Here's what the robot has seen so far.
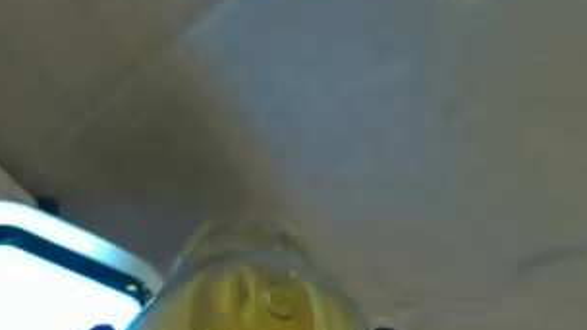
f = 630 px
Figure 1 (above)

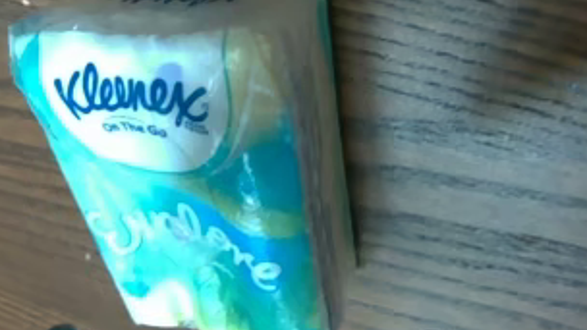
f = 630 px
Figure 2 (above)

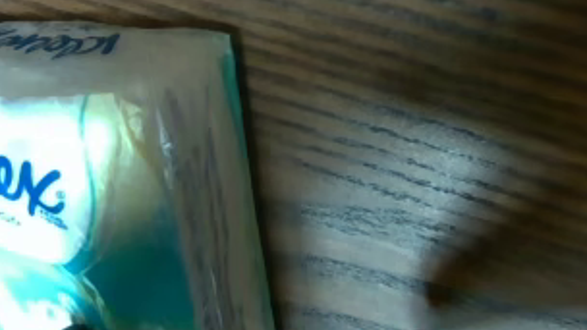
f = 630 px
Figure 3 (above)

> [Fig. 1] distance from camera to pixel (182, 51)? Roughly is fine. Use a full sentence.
The depth at pixel (182, 51) is 23 centimeters.
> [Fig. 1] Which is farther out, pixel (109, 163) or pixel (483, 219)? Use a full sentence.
Of pixel (109, 163) and pixel (483, 219), the camera is farther from pixel (109, 163).
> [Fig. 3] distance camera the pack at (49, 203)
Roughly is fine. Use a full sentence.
The estimated depth of the pack at (49, 203) from the camera is 7 centimeters.
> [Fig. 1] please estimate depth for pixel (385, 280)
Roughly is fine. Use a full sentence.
The image puts pixel (385, 280) at a depth of 26 centimeters.
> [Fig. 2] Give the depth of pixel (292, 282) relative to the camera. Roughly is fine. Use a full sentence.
Pixel (292, 282) has a depth from the camera of 11 centimeters.
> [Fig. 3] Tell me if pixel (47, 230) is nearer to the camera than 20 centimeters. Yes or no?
yes
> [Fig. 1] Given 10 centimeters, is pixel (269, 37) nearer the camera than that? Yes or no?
no
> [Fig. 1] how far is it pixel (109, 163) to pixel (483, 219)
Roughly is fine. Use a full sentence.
Measured point to point, pixel (109, 163) and pixel (483, 219) are 16 centimeters apart.
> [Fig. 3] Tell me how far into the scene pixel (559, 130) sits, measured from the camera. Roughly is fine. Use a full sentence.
Pixel (559, 130) is at a depth of 8 centimeters.
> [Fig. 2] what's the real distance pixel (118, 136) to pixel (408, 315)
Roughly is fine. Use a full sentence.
The vector from pixel (118, 136) to pixel (408, 315) has a length of 8 centimeters.
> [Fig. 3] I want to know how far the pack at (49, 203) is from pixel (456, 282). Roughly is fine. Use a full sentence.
The pack at (49, 203) and pixel (456, 282) are 6 centimeters apart.
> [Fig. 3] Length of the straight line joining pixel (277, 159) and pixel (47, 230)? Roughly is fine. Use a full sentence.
The estimated distance from pixel (47, 230) to pixel (277, 159) is 3 centimeters.
